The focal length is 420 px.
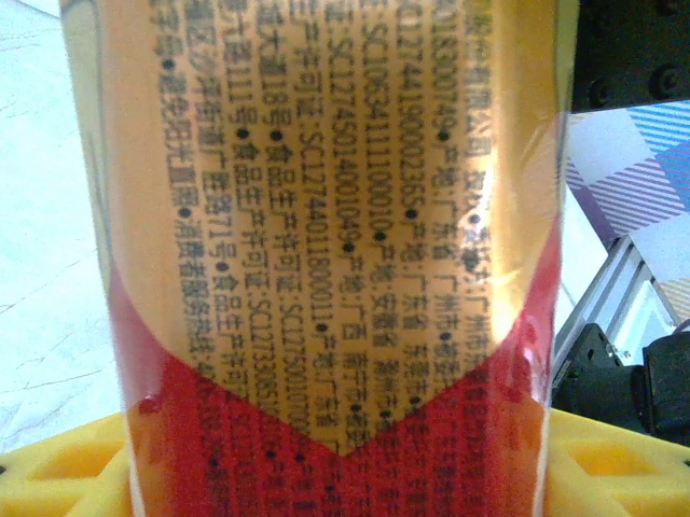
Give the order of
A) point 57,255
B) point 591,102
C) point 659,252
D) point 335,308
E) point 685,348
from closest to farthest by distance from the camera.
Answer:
point 335,308 < point 591,102 < point 57,255 < point 685,348 < point 659,252

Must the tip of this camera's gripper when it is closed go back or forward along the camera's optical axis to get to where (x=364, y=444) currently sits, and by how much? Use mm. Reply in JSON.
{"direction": "back", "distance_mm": 38}

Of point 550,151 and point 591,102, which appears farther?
point 591,102

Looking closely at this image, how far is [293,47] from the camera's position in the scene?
0.050 meters

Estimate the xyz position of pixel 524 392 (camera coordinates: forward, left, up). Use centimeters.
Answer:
(5.6, -2.5, -1.8)

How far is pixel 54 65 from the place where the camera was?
0.244 m

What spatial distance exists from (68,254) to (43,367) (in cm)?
5.8

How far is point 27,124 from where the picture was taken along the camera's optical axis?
227 mm

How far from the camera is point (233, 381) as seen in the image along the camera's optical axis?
0.180ft

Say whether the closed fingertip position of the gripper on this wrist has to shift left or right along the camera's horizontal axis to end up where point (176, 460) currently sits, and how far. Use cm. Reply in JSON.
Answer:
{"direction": "left", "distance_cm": 2.2}

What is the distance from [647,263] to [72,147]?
0.707 meters

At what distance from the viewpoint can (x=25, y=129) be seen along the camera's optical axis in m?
0.226

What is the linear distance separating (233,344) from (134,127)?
0.099 ft

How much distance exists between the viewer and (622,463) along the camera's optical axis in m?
0.062

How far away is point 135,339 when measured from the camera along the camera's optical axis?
56mm

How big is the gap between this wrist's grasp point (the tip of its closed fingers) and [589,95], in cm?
9.6

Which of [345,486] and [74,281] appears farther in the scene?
[74,281]

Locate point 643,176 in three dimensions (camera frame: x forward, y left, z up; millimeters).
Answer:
(565, -410, 113)

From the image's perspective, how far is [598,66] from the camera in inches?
3.85

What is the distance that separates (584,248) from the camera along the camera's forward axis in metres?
0.526

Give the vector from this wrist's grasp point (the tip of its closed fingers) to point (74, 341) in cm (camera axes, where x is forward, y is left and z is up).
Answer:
(11.6, 13.2, -0.6)

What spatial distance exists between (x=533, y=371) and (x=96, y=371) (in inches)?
8.50

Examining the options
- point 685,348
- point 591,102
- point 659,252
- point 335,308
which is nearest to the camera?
point 335,308

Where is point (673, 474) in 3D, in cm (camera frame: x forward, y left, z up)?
(6.0, -4.8, -3.1)

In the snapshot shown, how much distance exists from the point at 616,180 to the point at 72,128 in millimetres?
643

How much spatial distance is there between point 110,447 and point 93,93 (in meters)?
0.054
